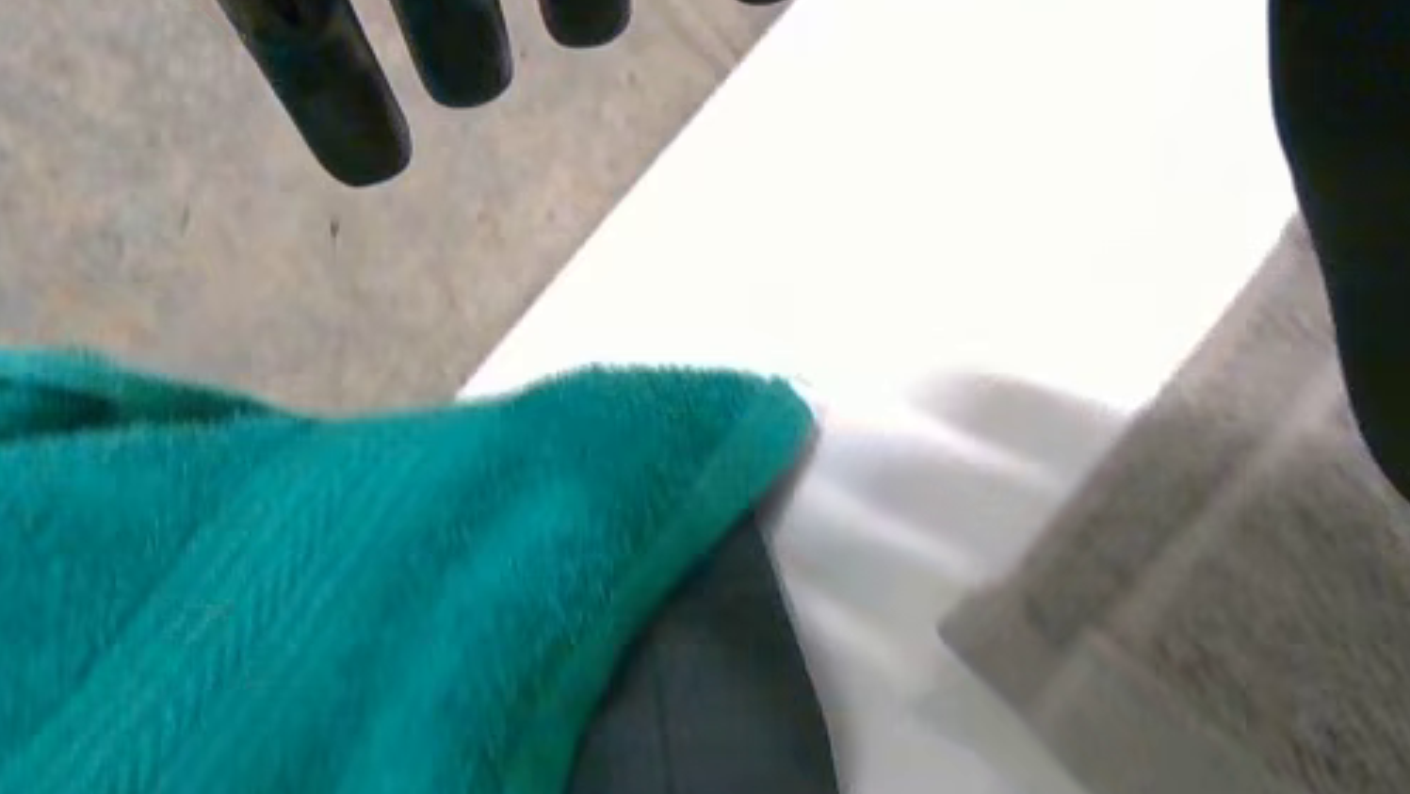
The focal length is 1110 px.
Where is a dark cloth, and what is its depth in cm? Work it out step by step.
Pixel: (696, 758)
Endpoints: (578, 762), (835, 756)
Span in the image = √((835 - 578)² + (762 - 756)²) = 257 px
Real span ≈ 4.8 cm
Distance = focal length × real span / span in the image = 1110 × 4.8 / 257 = 20.7 cm
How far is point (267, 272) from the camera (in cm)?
54.1
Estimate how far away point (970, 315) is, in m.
0.279
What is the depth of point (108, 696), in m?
0.188
